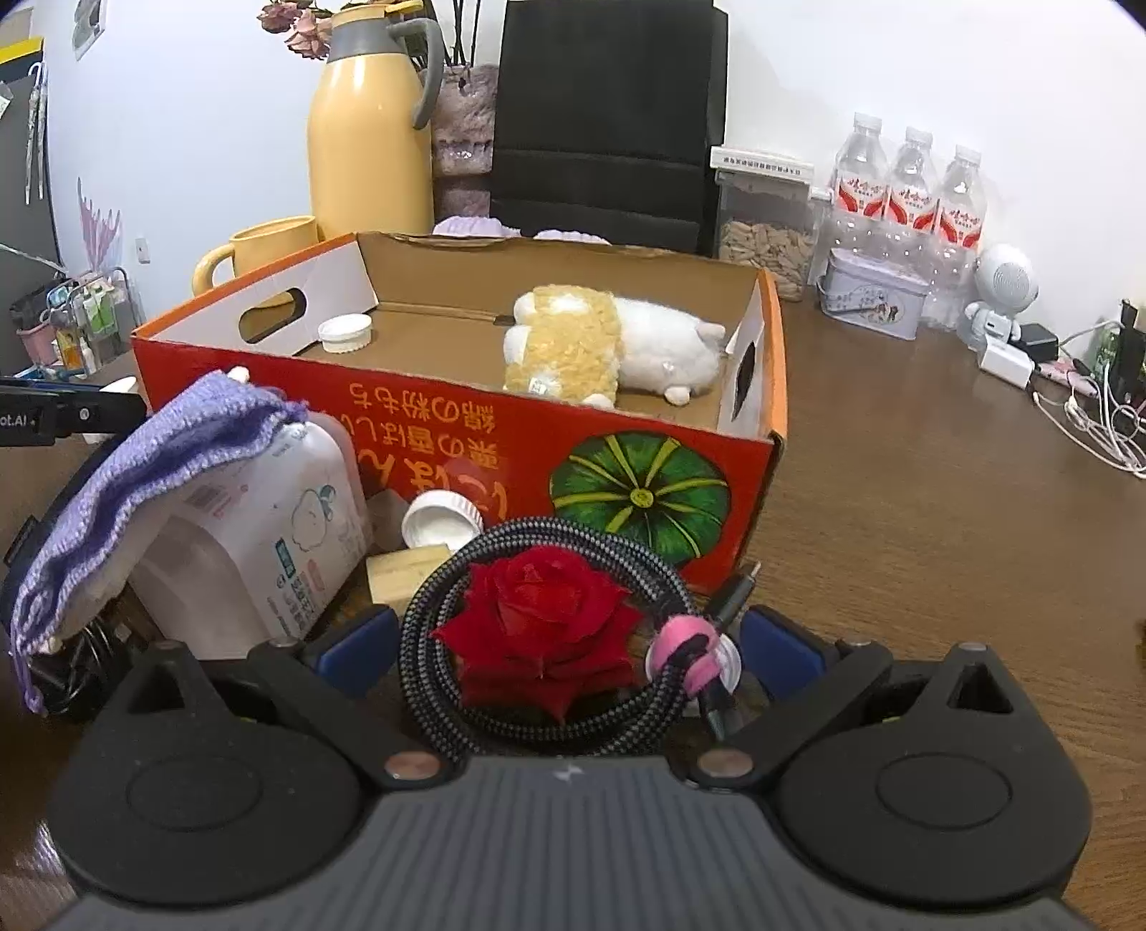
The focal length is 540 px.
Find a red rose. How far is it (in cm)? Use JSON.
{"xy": [540, 630], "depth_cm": 11.3}
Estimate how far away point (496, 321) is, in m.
0.394
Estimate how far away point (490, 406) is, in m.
0.167
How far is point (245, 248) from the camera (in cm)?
41.1
